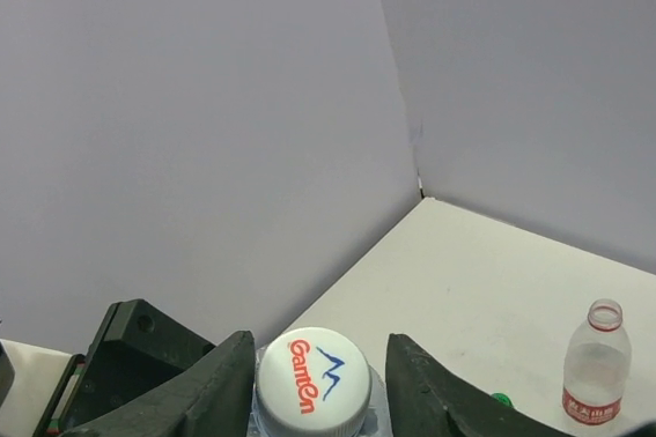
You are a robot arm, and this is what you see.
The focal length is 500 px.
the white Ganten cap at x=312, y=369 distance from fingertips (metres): 0.016
